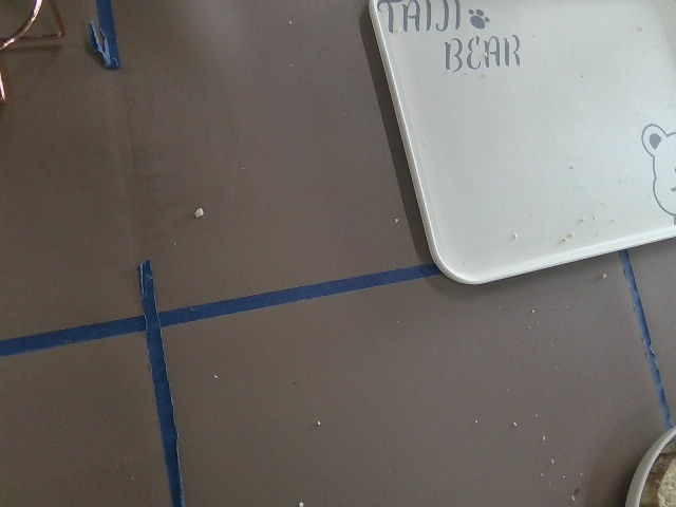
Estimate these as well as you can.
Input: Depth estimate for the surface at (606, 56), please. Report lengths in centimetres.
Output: 47.5cm
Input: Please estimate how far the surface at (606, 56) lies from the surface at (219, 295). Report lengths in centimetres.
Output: 43.0cm
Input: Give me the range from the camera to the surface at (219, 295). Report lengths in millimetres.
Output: 330mm
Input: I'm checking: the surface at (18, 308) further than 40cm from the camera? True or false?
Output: false
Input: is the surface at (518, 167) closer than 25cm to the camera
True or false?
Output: false
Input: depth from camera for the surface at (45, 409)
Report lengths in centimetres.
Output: 29.0cm
